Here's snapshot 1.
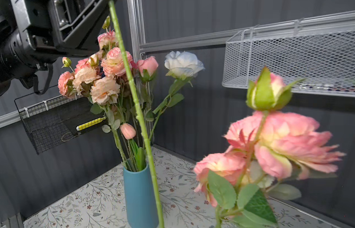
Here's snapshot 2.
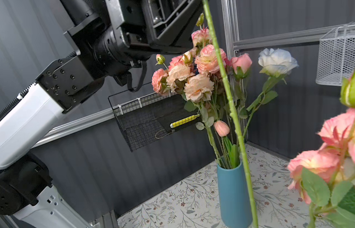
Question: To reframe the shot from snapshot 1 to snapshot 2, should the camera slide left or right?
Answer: left

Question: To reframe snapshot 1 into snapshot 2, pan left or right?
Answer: left

